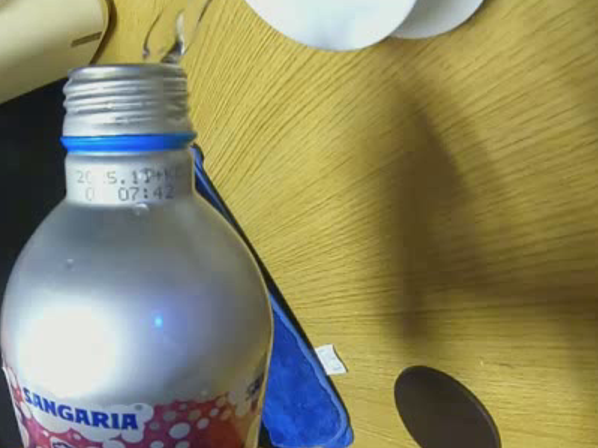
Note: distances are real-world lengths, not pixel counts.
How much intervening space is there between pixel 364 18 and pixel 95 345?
110 mm

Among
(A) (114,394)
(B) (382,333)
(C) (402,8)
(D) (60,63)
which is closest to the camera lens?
(A) (114,394)

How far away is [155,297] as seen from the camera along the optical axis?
82 mm

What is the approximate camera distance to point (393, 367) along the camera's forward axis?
0.989ft

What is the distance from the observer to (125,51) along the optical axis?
1.347ft

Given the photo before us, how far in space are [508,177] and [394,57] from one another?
0.072 m

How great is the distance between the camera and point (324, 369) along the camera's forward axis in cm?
38.2

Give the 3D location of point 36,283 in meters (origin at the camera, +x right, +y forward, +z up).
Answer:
(-0.050, 0.081, -0.013)

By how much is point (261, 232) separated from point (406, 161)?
0.606 feet

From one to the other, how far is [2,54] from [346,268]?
13.01 inches

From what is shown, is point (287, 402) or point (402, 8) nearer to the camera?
point (402, 8)

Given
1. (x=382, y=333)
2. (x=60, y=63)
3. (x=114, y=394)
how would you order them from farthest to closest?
1. (x=60, y=63)
2. (x=382, y=333)
3. (x=114, y=394)

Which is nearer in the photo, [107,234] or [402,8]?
[107,234]

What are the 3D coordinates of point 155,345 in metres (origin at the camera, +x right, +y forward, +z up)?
(-0.025, 0.080, -0.025)

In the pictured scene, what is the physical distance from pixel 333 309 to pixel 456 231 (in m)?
0.146

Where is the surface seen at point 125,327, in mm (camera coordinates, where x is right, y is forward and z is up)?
(-30, 78, -21)

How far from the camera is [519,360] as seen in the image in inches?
8.18

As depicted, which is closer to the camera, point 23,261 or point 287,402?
point 23,261

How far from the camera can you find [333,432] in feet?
1.283

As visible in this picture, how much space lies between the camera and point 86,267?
3.19 inches

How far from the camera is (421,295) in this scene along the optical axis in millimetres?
253

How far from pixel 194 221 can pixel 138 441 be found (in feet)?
0.170

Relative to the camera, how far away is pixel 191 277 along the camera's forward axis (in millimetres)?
88
